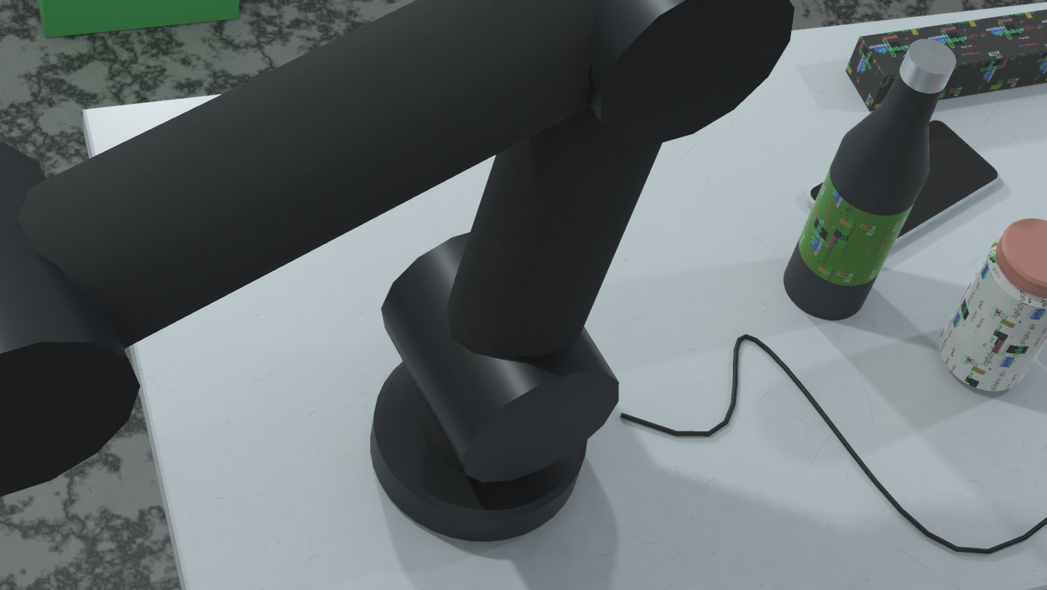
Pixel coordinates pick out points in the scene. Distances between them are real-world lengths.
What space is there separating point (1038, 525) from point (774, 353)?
0.677 ft

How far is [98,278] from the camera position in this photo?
0.73 m

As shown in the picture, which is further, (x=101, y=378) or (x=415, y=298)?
(x=415, y=298)

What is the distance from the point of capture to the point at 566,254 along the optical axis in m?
0.94

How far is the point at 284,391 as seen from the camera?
1151 millimetres

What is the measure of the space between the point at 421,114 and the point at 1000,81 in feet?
2.55

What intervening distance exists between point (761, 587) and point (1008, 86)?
20.60 inches

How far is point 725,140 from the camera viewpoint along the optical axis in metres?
1.35

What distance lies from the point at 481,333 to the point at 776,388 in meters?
0.30

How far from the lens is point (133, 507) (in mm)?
2141

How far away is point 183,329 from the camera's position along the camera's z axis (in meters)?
1.17

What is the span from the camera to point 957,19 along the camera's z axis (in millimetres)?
1473

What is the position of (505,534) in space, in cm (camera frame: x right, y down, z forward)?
(-1.1, 14.6, 109.9)

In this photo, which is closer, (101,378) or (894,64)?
(101,378)

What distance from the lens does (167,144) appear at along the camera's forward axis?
0.75 metres

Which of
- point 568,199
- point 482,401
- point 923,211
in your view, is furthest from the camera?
point 923,211

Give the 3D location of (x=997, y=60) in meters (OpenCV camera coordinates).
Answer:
(0.368, -0.182, 1.393)

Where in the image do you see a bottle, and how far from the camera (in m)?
[869,191], 1.153 m
